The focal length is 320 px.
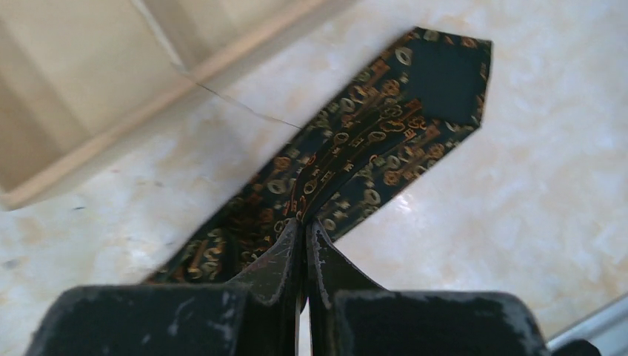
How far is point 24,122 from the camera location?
18.6 cm

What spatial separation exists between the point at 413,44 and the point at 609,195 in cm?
18.6

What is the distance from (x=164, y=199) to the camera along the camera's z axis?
208 mm

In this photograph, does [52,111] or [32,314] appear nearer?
[52,111]

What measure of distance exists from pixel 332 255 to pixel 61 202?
0.199 metres

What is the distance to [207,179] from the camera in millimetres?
208

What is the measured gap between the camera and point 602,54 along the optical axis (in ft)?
0.706

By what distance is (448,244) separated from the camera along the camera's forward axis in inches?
9.05

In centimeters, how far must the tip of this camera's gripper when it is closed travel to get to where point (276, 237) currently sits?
6.9

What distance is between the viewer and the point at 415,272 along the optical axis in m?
0.232

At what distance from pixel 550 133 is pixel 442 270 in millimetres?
123

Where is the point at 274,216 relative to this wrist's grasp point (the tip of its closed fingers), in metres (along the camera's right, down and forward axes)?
(-0.022, 0.003, 0.062)

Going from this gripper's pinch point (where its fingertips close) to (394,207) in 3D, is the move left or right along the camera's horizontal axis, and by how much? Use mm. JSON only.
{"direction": "right", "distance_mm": 59}

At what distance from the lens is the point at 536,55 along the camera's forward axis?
0.212m

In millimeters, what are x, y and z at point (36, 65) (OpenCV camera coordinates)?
(-163, -67, 185)

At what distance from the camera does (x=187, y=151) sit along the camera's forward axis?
0.670 ft

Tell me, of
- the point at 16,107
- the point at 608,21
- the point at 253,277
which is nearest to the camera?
the point at 253,277

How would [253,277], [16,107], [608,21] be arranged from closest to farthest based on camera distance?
[253,277] < [16,107] < [608,21]

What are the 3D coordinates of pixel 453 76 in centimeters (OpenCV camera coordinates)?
(9.0, -6.7, 20.5)

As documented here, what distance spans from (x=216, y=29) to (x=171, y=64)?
34mm

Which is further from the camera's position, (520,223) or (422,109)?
(520,223)

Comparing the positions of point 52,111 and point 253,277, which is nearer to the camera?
point 253,277

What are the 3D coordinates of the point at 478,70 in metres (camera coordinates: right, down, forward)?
(0.106, -0.071, 0.206)

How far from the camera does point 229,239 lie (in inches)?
8.15

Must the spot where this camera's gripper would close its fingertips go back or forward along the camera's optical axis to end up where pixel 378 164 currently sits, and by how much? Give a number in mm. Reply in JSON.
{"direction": "forward", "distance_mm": 61}

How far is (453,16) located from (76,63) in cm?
23.3

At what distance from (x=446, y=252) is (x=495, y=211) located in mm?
46
